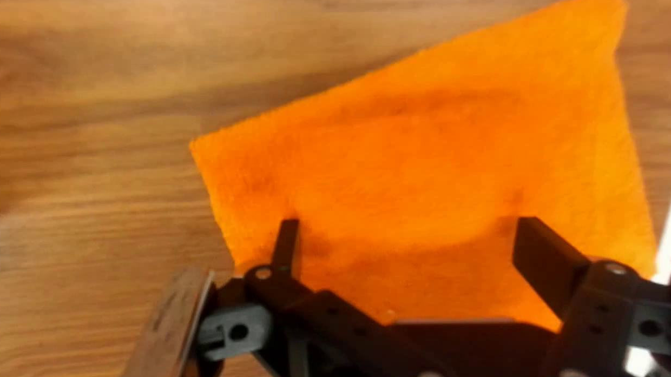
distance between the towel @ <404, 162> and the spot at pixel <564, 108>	67 millimeters
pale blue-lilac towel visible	NO
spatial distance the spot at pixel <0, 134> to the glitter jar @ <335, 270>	no glitter jar in view
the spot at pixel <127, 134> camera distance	161 millimeters
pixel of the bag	no bag in view
